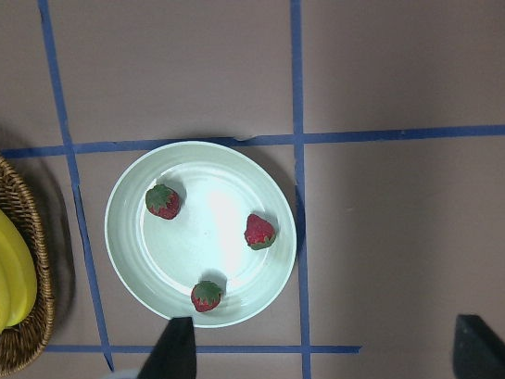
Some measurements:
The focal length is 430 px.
the way the plate @ (x=160, y=257) has to move sideways to be horizontally centred in the shot: right.
the location of the plate @ (x=160, y=257) relative to the red strawberry @ (x=162, y=203), in camera left/right, up/down, forward/back: 1.5 cm left, 5.6 cm down and 4.2 cm forward
